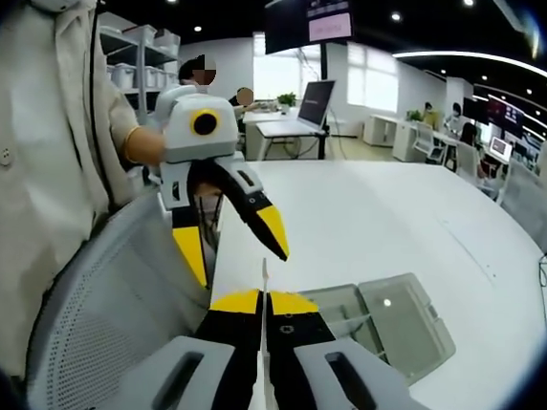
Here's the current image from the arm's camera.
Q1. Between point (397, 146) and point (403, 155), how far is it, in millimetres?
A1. Point (403, 155) and point (397, 146) are 252 mm apart.

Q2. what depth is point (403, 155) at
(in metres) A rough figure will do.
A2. Seen from the camera, point (403, 155) lies at a depth of 3.17 m.

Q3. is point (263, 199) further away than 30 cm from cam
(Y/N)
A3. N

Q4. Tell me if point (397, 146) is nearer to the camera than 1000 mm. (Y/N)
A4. N

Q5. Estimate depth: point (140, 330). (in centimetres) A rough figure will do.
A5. From where the picture was taken, point (140, 330) is about 17 cm away.

